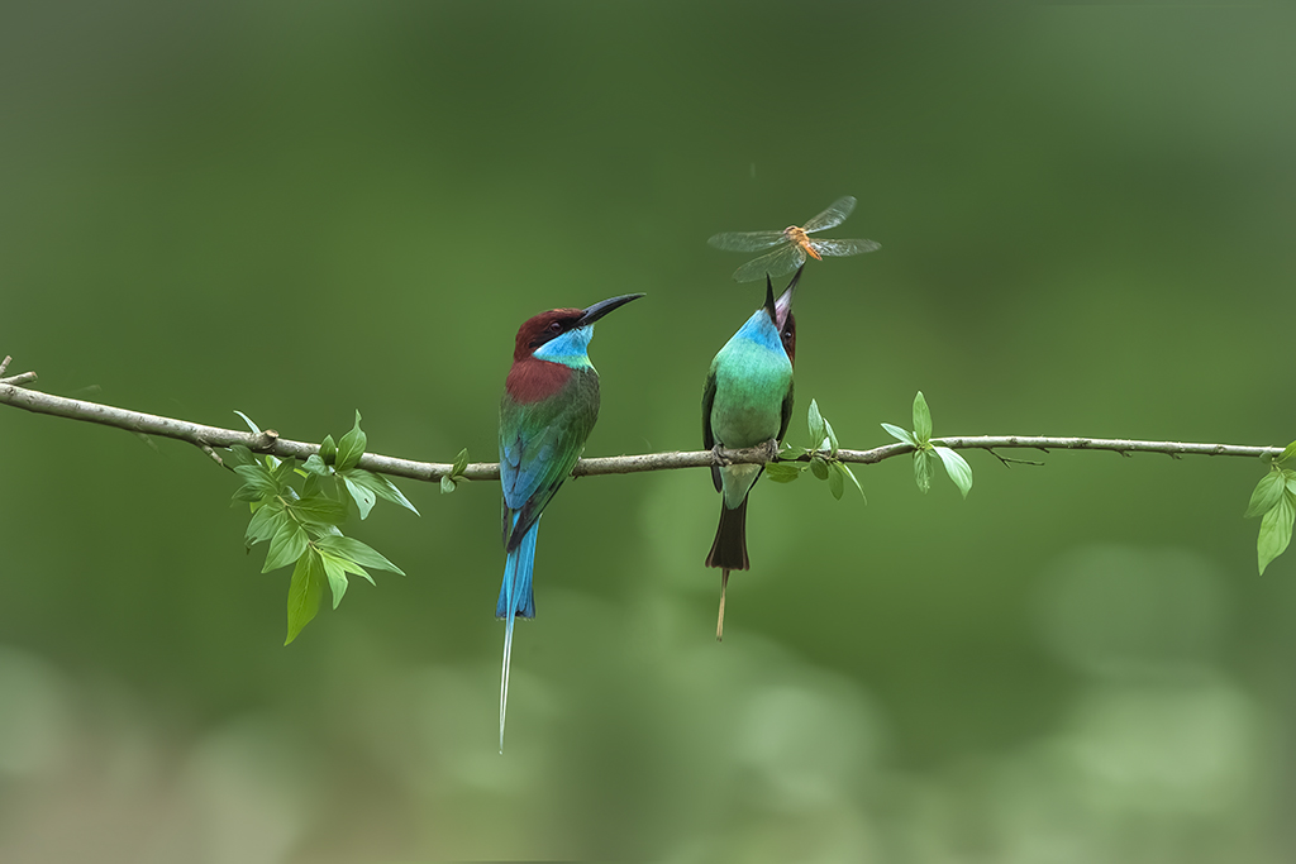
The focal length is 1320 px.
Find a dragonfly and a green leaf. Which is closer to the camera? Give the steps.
Dragonfly: pixel (792, 244), depth ≈ 82.3 cm
Green leaf: pixel (305, 592), depth ≈ 69.6 cm
Depths: 69.6 < 82.3
Answer: green leaf
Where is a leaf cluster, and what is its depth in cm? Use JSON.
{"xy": [313, 519], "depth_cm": 71.2}
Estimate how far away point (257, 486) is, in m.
0.715
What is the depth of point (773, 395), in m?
0.850
